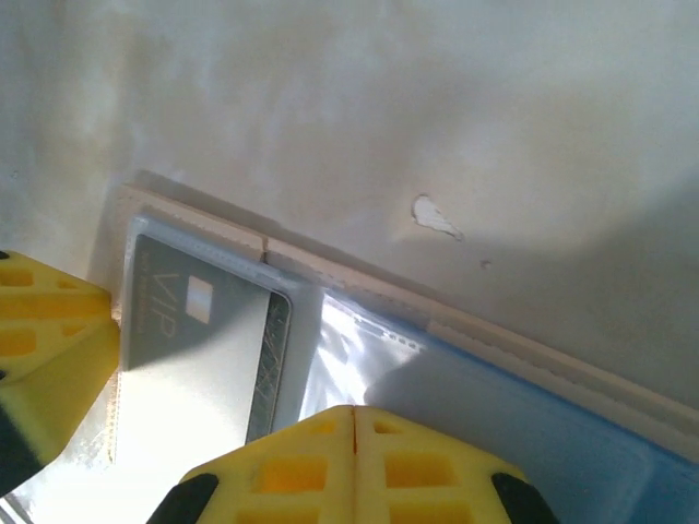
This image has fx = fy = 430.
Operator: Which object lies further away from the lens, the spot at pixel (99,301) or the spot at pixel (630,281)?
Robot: The spot at pixel (99,301).
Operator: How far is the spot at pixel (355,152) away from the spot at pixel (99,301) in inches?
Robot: 4.1in.
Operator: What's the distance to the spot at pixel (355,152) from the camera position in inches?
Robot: 3.6in.
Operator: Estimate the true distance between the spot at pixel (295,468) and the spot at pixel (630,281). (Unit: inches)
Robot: 2.5in.
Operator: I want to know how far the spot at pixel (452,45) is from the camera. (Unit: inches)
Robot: 3.1in.
